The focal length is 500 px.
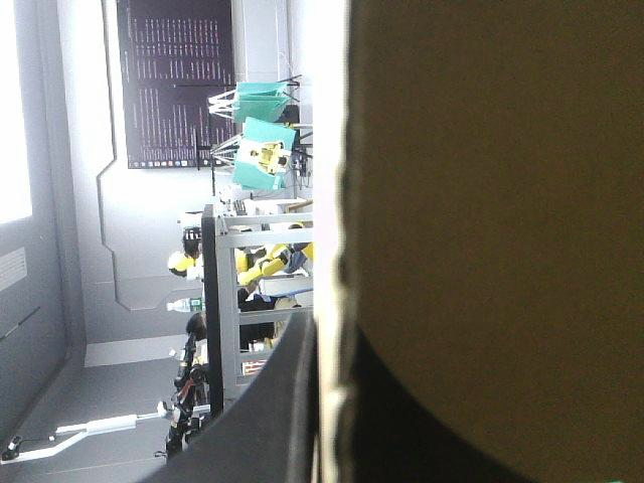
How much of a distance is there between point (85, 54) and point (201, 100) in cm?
125.6

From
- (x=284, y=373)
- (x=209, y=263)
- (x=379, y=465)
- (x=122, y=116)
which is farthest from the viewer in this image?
(x=122, y=116)

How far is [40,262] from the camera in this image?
511.4cm

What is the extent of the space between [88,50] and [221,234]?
445.0cm

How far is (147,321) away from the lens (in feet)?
19.605

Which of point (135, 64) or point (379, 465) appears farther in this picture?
point (135, 64)

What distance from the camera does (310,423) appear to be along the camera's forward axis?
0.081 metres

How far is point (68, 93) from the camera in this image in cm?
535.1

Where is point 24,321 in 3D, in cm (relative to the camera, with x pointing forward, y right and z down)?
(479.3, -279.4, 100.2)

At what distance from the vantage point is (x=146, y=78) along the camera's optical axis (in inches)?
214.80

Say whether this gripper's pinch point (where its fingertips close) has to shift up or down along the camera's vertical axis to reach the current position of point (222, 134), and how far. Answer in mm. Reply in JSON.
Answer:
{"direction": "up", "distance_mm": 969}

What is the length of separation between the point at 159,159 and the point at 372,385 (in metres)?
5.895

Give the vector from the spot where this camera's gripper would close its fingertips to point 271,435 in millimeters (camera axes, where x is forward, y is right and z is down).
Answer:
(-51, -8, -2)

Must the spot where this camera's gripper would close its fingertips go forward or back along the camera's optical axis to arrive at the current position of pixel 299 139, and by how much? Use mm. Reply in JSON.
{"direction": "forward", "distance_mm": 3228}

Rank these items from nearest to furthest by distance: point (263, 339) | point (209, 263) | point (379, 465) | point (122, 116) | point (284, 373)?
point (379, 465) < point (284, 373) < point (209, 263) < point (263, 339) < point (122, 116)

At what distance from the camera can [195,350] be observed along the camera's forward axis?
2.658 meters

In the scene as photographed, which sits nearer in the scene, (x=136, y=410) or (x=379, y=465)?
(x=379, y=465)

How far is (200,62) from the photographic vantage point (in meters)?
5.510

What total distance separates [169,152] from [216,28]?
1459 mm

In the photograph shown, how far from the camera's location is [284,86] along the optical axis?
10.702 feet

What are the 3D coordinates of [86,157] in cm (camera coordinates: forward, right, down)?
(550.4, -254.5, -65.0)

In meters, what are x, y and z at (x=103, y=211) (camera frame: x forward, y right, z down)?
(5.663, -2.429, -0.054)

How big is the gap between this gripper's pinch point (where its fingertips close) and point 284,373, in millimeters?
34

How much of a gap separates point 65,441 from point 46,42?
435.6 cm

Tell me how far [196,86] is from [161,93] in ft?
1.276

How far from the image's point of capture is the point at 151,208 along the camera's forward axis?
5.738m

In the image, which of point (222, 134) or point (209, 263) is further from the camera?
point (222, 134)
